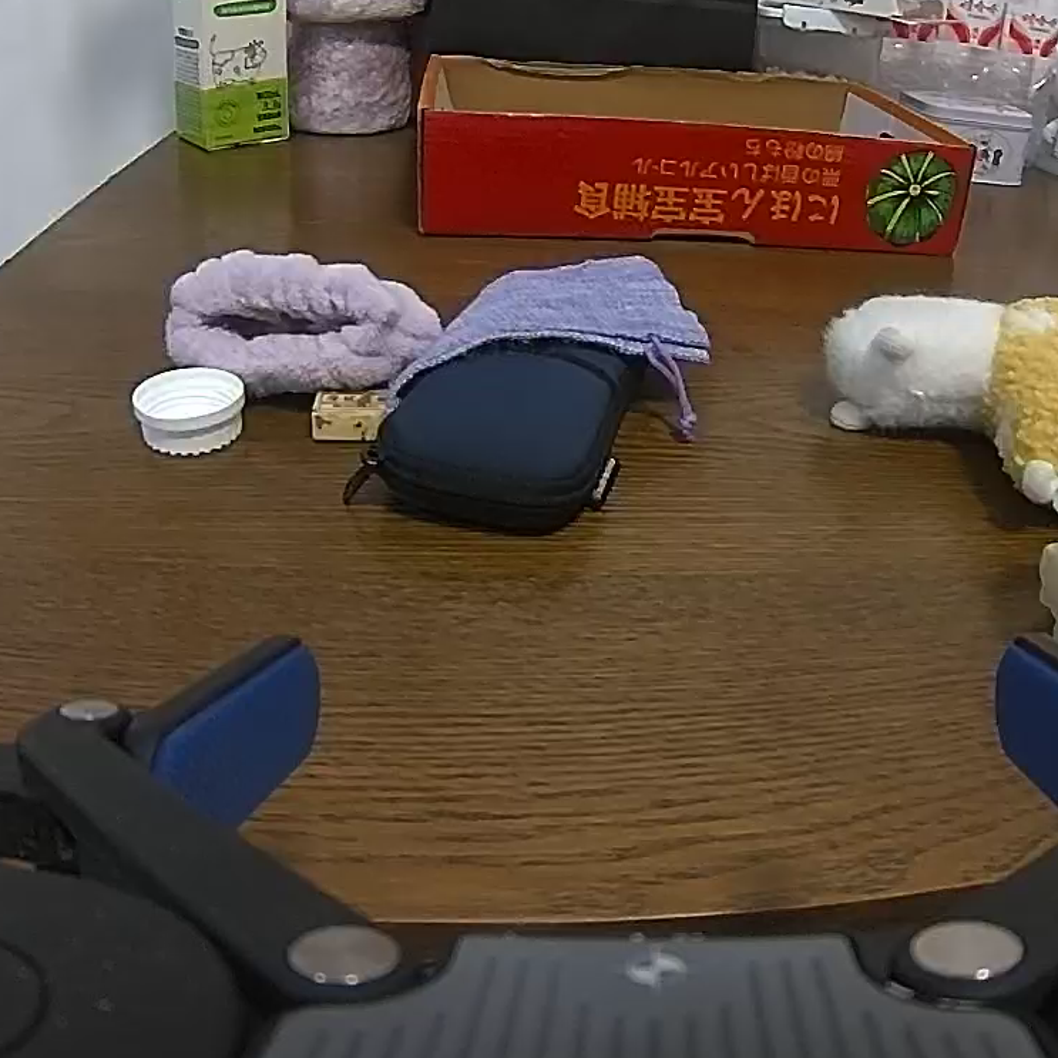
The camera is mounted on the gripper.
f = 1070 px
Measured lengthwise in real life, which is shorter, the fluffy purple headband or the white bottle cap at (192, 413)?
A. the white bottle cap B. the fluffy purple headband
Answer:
A. the white bottle cap
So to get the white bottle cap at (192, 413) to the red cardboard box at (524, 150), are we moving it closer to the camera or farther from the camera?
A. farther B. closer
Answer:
A. farther
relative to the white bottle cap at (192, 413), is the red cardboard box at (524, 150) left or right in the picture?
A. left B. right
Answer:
B. right
